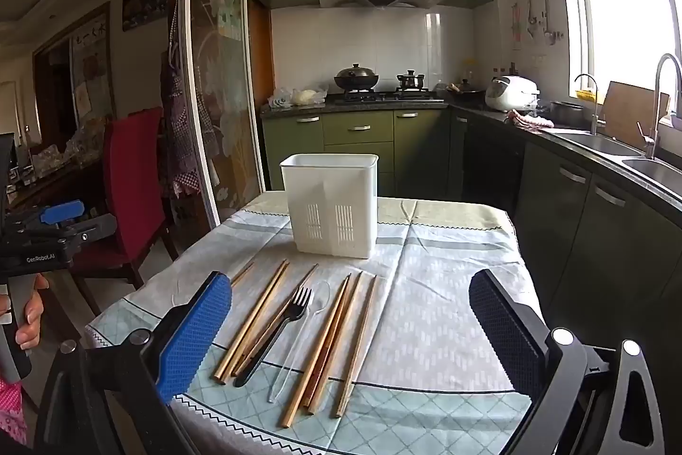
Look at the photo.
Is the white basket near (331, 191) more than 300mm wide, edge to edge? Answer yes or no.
no
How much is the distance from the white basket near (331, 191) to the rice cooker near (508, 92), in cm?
About 144.0cm.
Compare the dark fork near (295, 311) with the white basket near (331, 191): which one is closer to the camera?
I'd say the dark fork.
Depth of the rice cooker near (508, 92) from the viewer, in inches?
54.2in or so.
